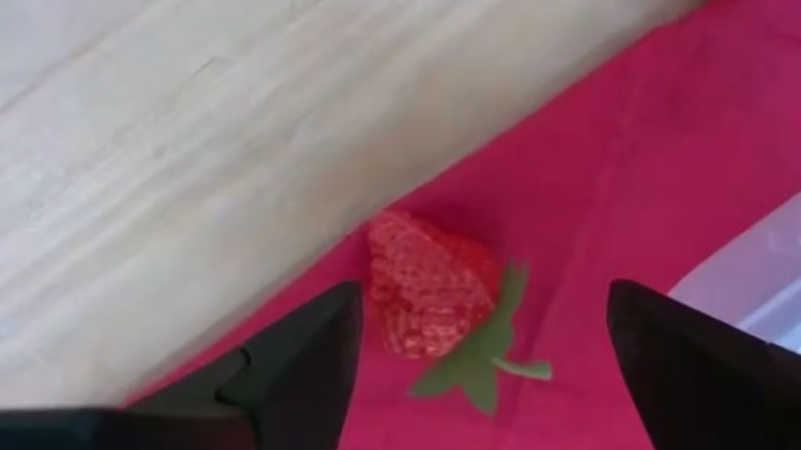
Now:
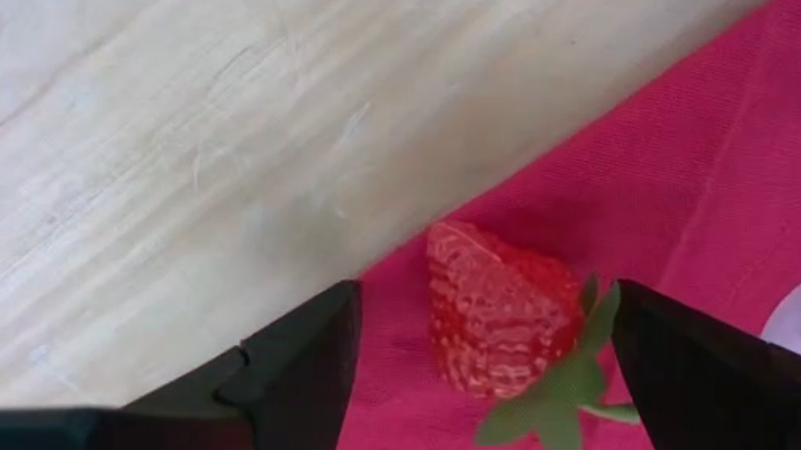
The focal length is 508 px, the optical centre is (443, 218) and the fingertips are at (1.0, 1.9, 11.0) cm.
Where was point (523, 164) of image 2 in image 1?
[451, 164]
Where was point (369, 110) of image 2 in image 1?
[318, 116]
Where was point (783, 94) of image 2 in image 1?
[660, 111]
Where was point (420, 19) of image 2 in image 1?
[363, 41]
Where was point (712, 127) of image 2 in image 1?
[605, 135]
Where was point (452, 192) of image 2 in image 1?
[389, 188]
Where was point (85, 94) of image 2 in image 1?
[69, 93]
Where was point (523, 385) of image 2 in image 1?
[450, 342]
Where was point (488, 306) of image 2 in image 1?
[420, 277]
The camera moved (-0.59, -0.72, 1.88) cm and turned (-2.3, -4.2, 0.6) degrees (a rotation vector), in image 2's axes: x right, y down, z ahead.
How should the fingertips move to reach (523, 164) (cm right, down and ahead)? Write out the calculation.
In image 1: (451, 164)
Lens distortion: small
Corrected for the turn = (451, 164) rotated by (2.3, 4.2, -0.6) degrees = (488, 143)
Parallax in x = 488 - 523 = -35 px
Pixels from centre = 488 - 443 = 45 px
Depth = (focal length × move right - pixels from centre × move ahead) / parallax = (508 × (-0.59) - 45 × 1.88) / (-35) = (-299.72 - 84.6) / (-35) = -384.32 / (-35) = 11.0 cm
Right of the camera = (x - centre x) × depth / focal length = (523 - 443) × 11.0 / 508 = 1.7 cm
Down from the camera = (y - centre y) × depth / focal length = (164 - 218) × 11.0 / 508 = -1.2 cm
From the fingertips = (right, down, depth) - fingertips = (1.7, -1.2, 11.0) - (1.0, 1.9, 11.0) = (0.7, -3.1, 0.0) cm
Would the fingertips close on that exact spot? no
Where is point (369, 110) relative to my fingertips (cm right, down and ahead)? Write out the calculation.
In image 1: (318, 116)
Lens distortion: small, but the parallax is too slight for a reliable depth
Depth by eye ≈ 10.2 cm
Right of the camera = (x - centre x) × depth / focal length = (369 - 443) × 10.2 / 508 = -1.5 cm
Down from the camera = (y - centre y) × depth / focal length = (110 - 218) × 10.2 / 508 = -2.2 cm
From the fingertips = (right, down, depth) - fingertips = (-1.5, -2.2, 10.2) - (1.0, 1.9, 11.0) = (-2.5, -4.1, -0.8) cm
Would the fingertips close on that exact spot? no
